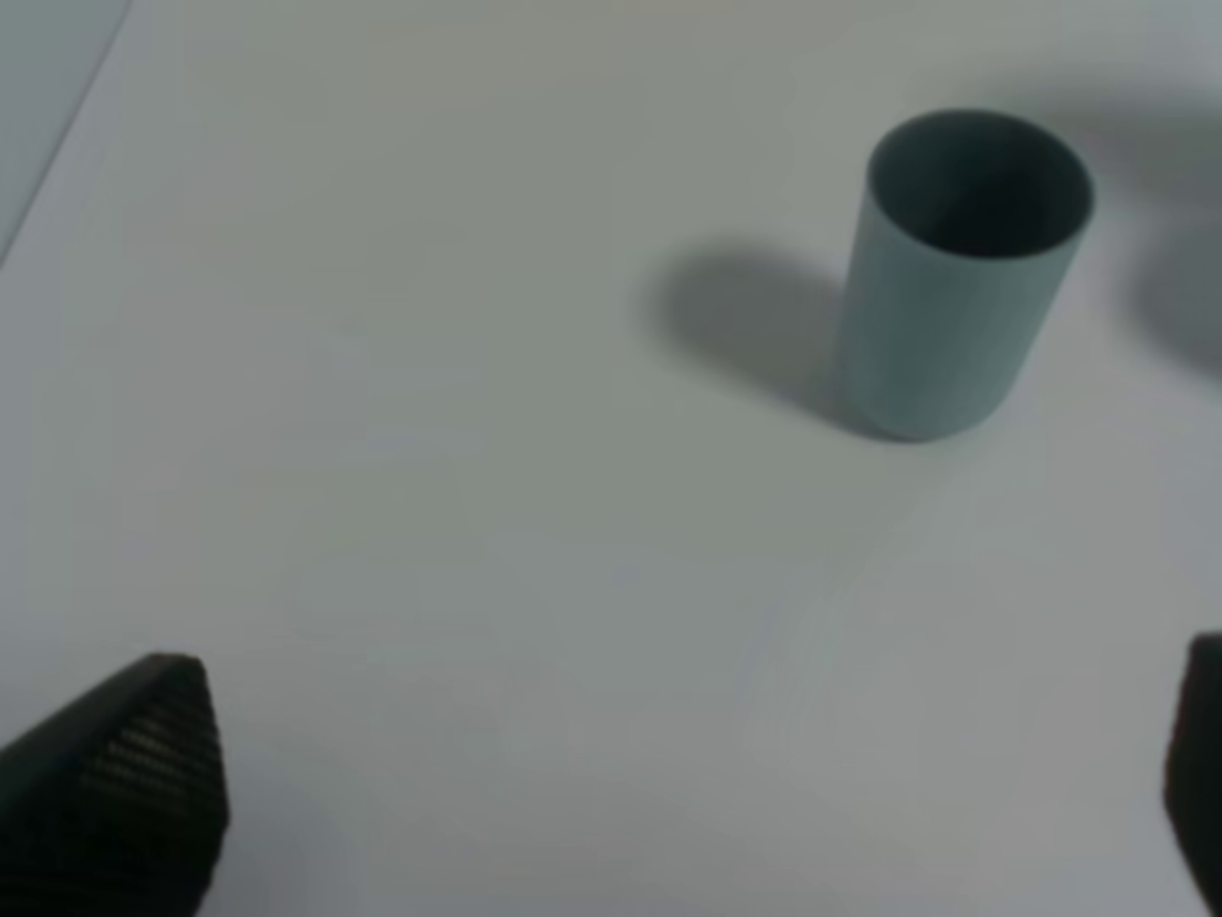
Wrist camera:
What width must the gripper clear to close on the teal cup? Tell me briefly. Looks like 6.3 centimetres.
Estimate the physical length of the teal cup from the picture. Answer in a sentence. My estimate is 11.2 centimetres.
